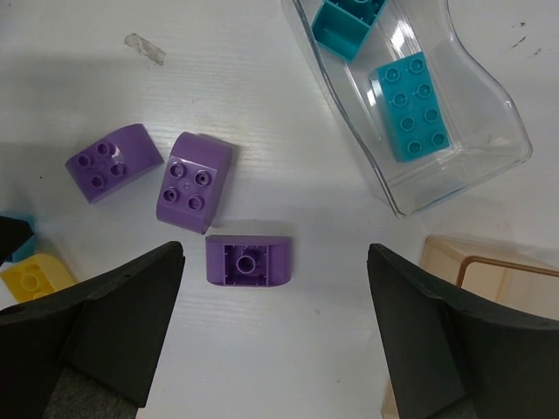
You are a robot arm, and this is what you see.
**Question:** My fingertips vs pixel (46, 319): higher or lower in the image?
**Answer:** In the image, the fingertips appear higher than pixel (46, 319).

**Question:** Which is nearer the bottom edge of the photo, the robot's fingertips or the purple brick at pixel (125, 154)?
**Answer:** The robot's fingertips are nearer the bottom of the photo than the purple brick at pixel (125, 154).

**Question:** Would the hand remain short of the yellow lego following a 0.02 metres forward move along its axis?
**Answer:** yes

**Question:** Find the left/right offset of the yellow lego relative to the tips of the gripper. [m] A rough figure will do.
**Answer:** 0.17 metres to the left, approximately.

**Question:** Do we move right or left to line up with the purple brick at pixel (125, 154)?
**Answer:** For the purple brick at pixel (125, 154), it's left.

